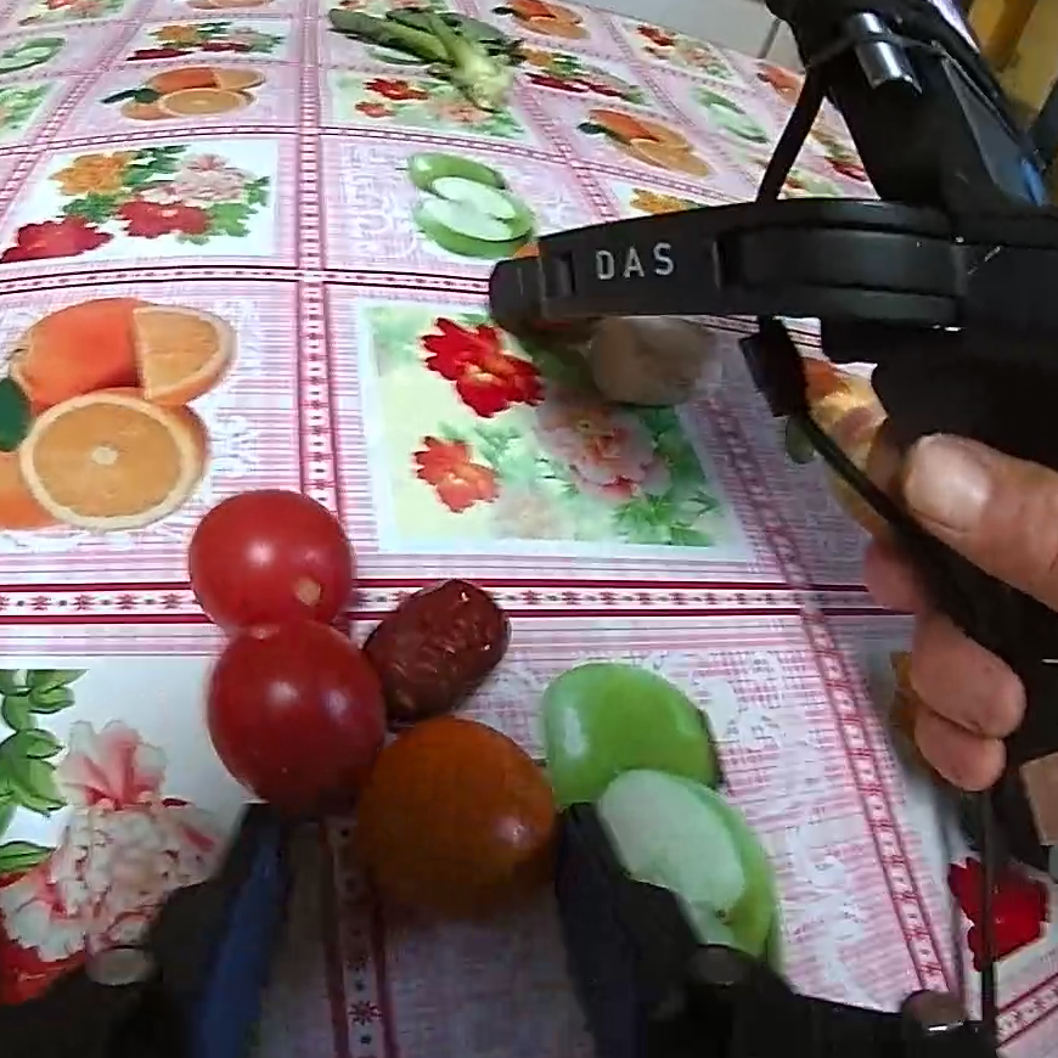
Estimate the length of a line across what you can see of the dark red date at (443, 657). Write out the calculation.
Physical size ≈ 2.2 cm
Edges: (417, 592), (461, 700)
Apparent size = √((461 − 417)² + (700 − 592)²) = 117 px
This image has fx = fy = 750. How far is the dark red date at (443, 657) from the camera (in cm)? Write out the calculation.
Distance = focal length × physical size / apparent size = 750 × 2.2 / 117 = 14.1 cm
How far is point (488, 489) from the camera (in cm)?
17.9
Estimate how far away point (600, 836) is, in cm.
11.0
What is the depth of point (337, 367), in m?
0.194
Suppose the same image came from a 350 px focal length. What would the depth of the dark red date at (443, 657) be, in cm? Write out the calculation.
Distance = focal length × physical size / apparent size = 350 × 2.2 / 117 = 6.6 cm
